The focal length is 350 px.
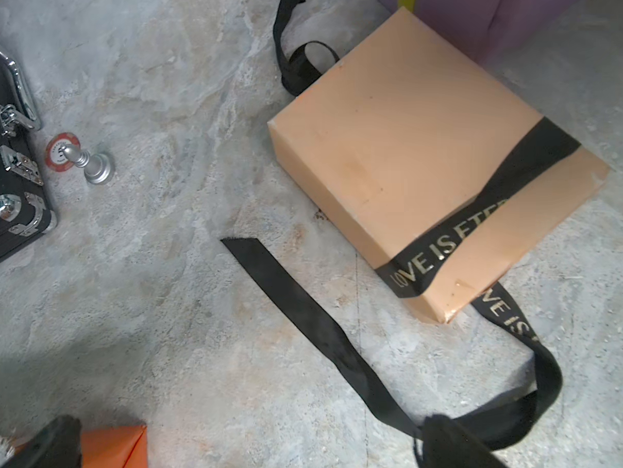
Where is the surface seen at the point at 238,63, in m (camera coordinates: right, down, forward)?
(-0.073, -0.156, 0.331)

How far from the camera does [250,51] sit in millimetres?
333

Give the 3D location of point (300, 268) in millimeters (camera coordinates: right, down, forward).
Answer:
(-11, 26, 289)

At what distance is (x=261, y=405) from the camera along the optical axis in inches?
10.50

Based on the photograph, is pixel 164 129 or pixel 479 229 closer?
pixel 479 229

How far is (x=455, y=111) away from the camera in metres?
0.25

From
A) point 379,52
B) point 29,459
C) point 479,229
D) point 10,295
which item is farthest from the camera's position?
point 10,295

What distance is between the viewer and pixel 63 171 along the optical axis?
311mm

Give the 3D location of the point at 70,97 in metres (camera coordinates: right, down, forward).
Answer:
(-0.258, -0.137, 0.329)

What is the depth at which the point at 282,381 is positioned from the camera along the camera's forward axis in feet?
0.89

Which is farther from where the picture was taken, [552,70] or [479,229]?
[552,70]

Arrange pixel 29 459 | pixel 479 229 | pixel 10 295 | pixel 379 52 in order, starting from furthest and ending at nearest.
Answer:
pixel 10 295 > pixel 379 52 > pixel 479 229 > pixel 29 459

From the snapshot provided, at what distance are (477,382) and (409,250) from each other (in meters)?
0.11

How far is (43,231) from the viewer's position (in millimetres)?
286

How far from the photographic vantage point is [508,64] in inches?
12.67

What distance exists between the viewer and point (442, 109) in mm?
249

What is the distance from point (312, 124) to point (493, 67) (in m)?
0.18

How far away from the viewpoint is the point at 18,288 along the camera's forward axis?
0.29m

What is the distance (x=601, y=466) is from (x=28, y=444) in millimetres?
323

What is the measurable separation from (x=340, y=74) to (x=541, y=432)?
26.4 centimetres

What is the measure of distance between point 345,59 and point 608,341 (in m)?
0.26

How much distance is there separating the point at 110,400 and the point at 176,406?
0.197ft

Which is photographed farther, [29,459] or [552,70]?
[552,70]
